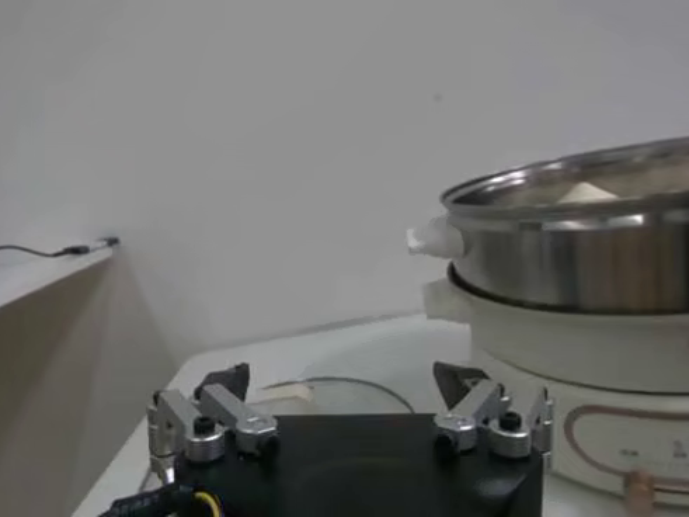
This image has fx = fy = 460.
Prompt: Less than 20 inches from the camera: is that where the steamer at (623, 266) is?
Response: yes

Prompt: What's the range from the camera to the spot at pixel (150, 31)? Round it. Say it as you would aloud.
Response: twenty-six inches

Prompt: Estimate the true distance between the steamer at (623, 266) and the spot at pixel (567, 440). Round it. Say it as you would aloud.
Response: five inches

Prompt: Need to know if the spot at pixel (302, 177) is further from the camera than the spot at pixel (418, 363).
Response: yes

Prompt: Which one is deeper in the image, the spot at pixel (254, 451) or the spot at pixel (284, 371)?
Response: the spot at pixel (284, 371)

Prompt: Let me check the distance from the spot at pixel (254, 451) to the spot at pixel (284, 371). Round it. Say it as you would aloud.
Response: nineteen inches

